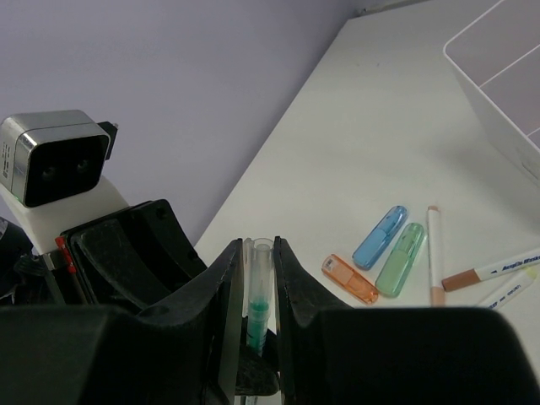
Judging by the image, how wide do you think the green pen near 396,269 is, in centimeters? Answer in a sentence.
The real width of the green pen near 396,269 is roughly 2.5 cm.
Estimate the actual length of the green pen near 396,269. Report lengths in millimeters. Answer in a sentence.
Physically, the green pen near 396,269 is about 86 mm in length.
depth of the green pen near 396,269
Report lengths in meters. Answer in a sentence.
From the lens, the green pen near 396,269 is about 0.353 m away.
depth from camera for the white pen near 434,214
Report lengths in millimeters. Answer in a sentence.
The z-distance from the camera to the white pen near 434,214 is 359 mm.
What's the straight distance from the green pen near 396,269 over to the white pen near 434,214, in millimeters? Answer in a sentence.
The real-world distance between the green pen near 396,269 and the white pen near 434,214 is approximately 73 mm.
